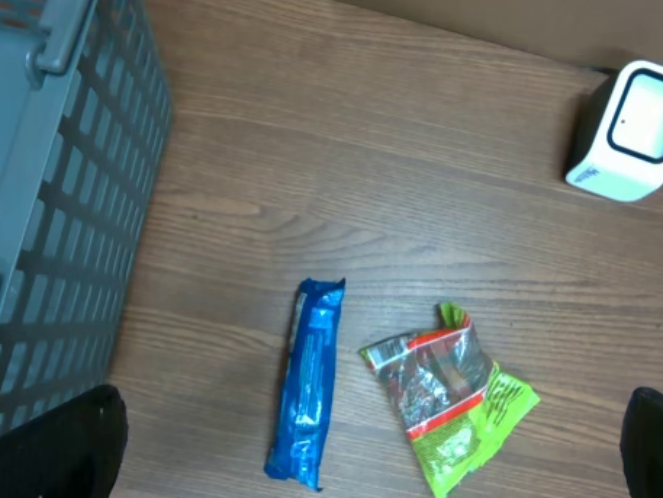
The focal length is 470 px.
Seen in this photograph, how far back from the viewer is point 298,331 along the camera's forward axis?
0.439 metres

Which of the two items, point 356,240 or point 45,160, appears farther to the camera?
point 356,240

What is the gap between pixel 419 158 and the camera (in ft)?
1.681

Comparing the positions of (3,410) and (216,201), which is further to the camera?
(216,201)

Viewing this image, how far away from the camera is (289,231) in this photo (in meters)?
0.490

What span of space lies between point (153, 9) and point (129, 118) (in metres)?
0.245

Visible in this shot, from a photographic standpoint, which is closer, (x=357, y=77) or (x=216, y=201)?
(x=216, y=201)

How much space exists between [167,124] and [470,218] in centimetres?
32.5

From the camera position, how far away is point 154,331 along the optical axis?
46.6 centimetres

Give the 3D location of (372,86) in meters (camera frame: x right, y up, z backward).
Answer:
(0.046, 0.181, -0.523)

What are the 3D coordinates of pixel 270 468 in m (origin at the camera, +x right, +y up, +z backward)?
(-0.056, -0.203, -0.443)

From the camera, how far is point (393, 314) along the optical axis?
482 mm

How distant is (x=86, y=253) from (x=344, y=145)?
0.284 metres

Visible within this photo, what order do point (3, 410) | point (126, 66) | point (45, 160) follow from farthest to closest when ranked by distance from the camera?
point (126, 66) → point (3, 410) → point (45, 160)

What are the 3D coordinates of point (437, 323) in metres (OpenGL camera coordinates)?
(0.110, -0.077, -0.484)

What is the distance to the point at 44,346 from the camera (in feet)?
0.924

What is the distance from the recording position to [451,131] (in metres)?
0.520

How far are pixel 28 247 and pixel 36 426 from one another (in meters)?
0.190

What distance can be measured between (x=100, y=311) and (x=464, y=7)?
1.544 ft

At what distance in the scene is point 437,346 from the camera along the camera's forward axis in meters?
0.433

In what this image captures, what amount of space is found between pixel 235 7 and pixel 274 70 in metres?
0.086

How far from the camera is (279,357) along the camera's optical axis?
1.538 ft

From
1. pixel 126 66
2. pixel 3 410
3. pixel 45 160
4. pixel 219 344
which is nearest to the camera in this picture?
pixel 45 160
